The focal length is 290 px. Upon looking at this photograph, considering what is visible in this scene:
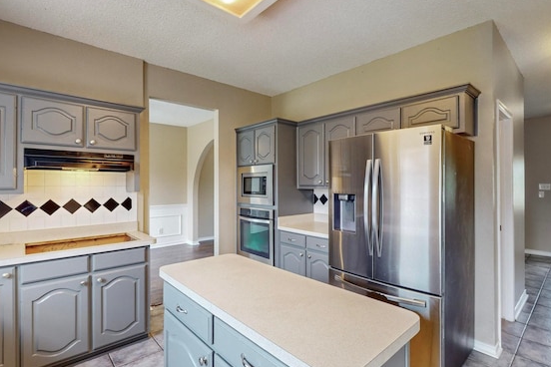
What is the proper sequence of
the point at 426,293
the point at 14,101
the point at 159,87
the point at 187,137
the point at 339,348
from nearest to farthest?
the point at 339,348
the point at 426,293
the point at 14,101
the point at 159,87
the point at 187,137

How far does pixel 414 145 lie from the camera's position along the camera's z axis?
1.88m

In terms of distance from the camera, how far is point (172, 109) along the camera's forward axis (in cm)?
508

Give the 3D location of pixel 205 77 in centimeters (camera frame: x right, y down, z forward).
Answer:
(-86, -131, 357)

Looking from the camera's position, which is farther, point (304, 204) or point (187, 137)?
point (187, 137)

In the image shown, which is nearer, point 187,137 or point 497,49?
point 497,49

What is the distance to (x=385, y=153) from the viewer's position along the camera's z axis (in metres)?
2.03

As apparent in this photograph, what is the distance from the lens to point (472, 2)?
198 centimetres

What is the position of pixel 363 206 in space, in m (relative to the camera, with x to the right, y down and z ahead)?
(0.68, 0.18, 2.15)

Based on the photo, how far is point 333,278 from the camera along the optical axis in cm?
242

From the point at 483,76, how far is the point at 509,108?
75 centimetres

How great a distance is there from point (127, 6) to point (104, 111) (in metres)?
0.88

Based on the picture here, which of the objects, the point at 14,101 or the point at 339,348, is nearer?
the point at 339,348

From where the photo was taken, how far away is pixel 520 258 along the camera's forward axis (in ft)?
10.1

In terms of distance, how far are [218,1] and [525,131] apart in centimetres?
637

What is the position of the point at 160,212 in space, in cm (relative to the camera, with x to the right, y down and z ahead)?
(-247, 64, 632)

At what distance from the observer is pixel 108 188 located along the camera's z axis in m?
2.92

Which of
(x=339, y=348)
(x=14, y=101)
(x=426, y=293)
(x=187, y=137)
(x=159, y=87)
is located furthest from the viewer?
(x=187, y=137)

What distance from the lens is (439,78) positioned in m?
2.49

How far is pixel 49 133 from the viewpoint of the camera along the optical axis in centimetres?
232

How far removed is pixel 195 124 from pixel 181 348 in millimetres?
5485

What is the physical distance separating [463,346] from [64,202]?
140 inches

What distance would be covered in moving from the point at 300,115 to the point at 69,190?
8.94 ft
